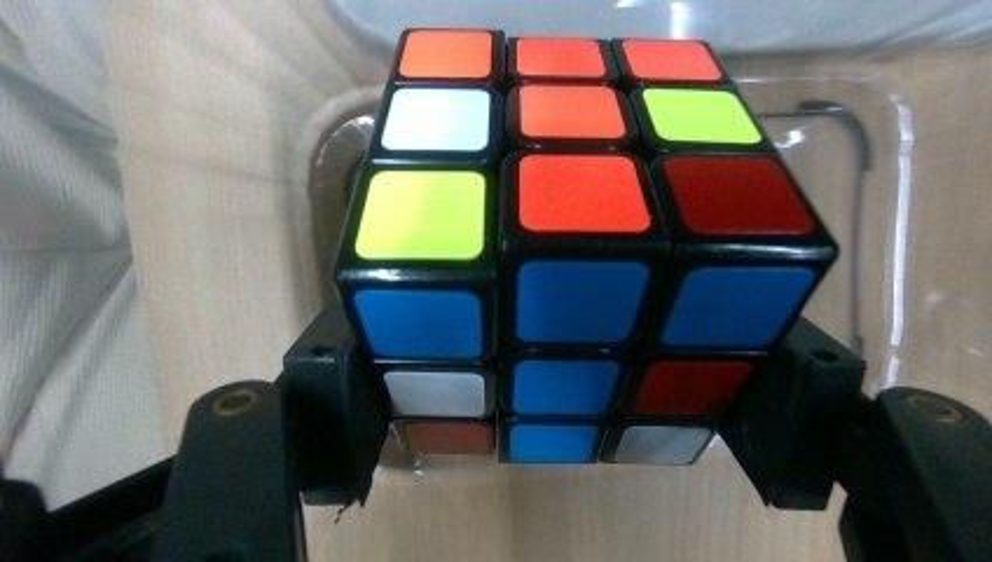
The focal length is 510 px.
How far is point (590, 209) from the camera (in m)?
0.063
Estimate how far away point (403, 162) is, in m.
0.071
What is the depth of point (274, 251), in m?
0.160
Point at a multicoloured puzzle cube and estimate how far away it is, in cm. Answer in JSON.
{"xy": [588, 254], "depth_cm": 6.1}
